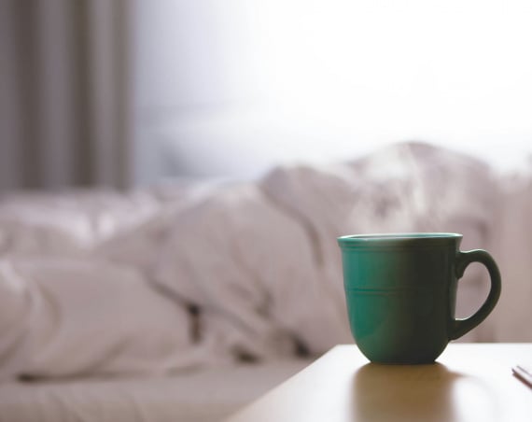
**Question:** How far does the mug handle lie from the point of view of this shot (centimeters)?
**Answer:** 90.1

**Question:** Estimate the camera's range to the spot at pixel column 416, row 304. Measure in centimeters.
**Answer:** 87.6

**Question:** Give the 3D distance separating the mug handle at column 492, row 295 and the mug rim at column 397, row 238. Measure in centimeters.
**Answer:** 9.4

